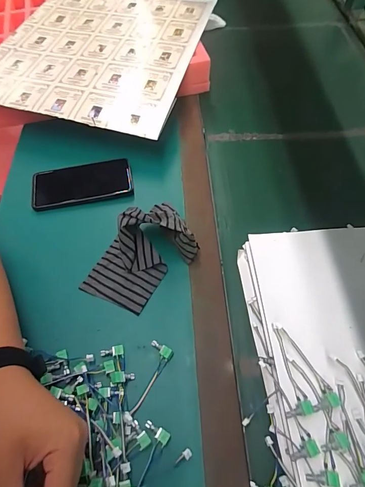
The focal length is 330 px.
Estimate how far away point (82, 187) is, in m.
0.53
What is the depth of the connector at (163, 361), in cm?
37.5
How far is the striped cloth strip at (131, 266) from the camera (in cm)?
44.0
